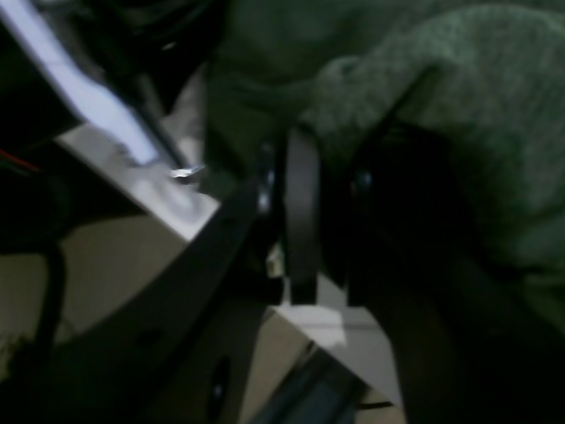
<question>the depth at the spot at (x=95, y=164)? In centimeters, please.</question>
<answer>35.2 centimeters</answer>
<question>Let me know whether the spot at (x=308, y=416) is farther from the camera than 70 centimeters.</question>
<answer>nope</answer>
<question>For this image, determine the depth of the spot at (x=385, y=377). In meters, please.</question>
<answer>0.250 meters</answer>
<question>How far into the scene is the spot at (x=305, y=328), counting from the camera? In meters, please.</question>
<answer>0.271 meters</answer>
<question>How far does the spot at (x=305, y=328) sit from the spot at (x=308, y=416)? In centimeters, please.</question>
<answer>8.6 centimeters</answer>
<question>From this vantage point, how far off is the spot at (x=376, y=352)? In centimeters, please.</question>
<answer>24.9 centimeters</answer>
